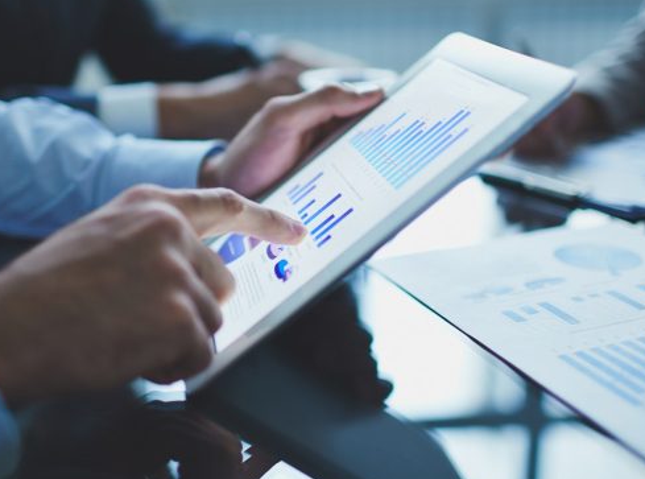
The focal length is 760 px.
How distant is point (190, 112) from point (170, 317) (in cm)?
70

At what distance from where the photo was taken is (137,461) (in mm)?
371

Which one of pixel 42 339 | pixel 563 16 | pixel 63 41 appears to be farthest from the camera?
pixel 563 16

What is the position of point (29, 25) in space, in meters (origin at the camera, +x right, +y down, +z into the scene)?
(-0.47, -0.34, 1.19)

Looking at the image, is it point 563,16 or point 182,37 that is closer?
point 182,37

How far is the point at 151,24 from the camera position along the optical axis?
1482 millimetres

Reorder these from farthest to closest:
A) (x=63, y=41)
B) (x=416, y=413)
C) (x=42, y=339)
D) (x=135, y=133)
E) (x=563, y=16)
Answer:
1. (x=563, y=16)
2. (x=63, y=41)
3. (x=135, y=133)
4. (x=416, y=413)
5. (x=42, y=339)

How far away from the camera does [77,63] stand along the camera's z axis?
1401 millimetres

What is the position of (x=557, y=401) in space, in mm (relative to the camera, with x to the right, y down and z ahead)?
(123, 85, 409)

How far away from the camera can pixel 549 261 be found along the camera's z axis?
0.59 m

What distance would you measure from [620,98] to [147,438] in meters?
0.84

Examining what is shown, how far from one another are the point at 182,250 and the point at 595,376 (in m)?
0.23

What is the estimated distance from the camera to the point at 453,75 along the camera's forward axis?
581mm

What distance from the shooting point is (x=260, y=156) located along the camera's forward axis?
700 millimetres

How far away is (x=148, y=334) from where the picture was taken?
38 cm

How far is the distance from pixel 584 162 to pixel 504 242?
0.28m

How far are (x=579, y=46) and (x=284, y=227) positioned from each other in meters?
2.40

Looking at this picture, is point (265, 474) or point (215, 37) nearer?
point (265, 474)

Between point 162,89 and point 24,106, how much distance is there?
0.34m

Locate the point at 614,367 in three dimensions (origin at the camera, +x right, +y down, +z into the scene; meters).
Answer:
(0.16, 0.07, 0.43)

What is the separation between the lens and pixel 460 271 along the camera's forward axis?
0.58m

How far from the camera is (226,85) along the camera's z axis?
107 centimetres
